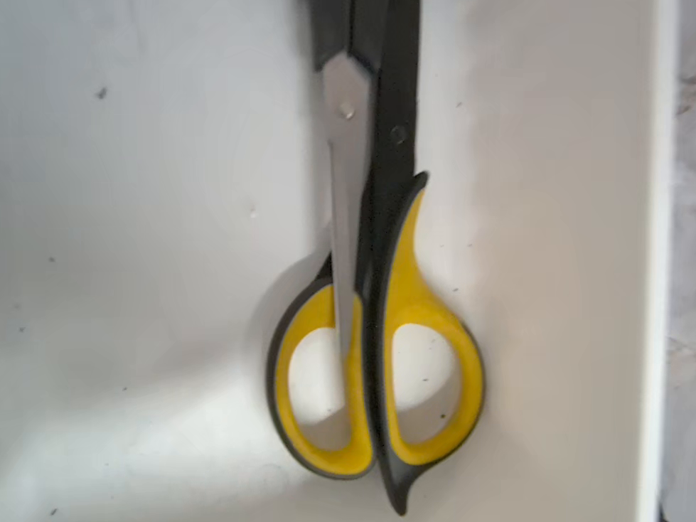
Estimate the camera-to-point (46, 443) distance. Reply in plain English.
Seen from the camera, point (46, 443) lies at a depth of 125 mm.

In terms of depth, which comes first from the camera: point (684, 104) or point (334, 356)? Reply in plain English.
Of point (684, 104) and point (334, 356), the shallower in depth is point (334, 356).

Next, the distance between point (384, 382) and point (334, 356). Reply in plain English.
Going straight from point (384, 382) to point (334, 356) covers 18 mm.

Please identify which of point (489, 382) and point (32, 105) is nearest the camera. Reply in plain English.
Between point (32, 105) and point (489, 382), the nearer to the camera turns out to be point (32, 105).

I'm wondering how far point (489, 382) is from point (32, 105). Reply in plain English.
The vector from point (32, 105) to point (489, 382) has a length of 145 mm.

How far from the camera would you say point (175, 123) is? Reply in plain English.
Looking through the camera, point (175, 123) is about 132 mm away.

